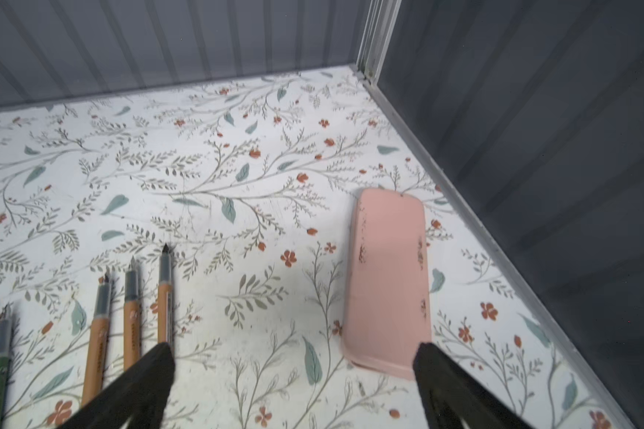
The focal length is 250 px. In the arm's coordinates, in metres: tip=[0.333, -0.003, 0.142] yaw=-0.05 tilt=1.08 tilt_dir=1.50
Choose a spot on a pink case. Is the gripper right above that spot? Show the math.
Pink case: at (388, 282)
Going straight down, the gripper lands at: (292, 383)
Offset right in the picture ≈ 0.083 m
Offset up in the picture ≈ 0.069 m
Picture right, in the arm's axes = (cos(yaw), sin(yaw)) = (cos(-0.05), sin(-0.05)) = (0.999, -0.050)
Picture up, in the arm's axes = (-sin(yaw), cos(yaw)) = (0.050, 0.999)
Move = offset right · picture right + offset up · picture up = 0.083 · (0.999, -0.050) + 0.069 · (0.050, 0.999) = (0.086, 0.065) m
New position = tip + move = (0.333, -0.003) + (0.086, 0.065) = (0.419, 0.062) m
Distance to move = √(0.086² + 0.065²) = 0.108 m
Lined up (within 0.02 m)? 0.108 ≥ 0.02, so no
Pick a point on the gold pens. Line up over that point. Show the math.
Gold pens: at (131, 329)
Going straight down, the gripper lands at: (292, 383)
Offset right in the picture ≈ -0.138 m
Offset up in the picture ≈ 0.034 m
Picture right, in the arm's axes = (cos(yaw), sin(yaw)) = (cos(-0.05), sin(-0.05)) = (0.999, -0.050)
Picture up, in the arm's axes = (-sin(yaw), cos(yaw)) = (0.050, 0.999)
Move = offset right · picture right + offset up · picture up = -0.138 · (0.999, -0.050) + 0.034 · (0.050, 0.999) = (-0.136, 0.041) m
New position = tip + move = (0.333, -0.003) + (-0.136, 0.041) = (0.197, 0.038) m
Distance to move = √((-0.136)² + 0.041²) = 0.142 m
Lined up to begin with (within 0.02 m)? 0.142 ≥ 0.02, so no
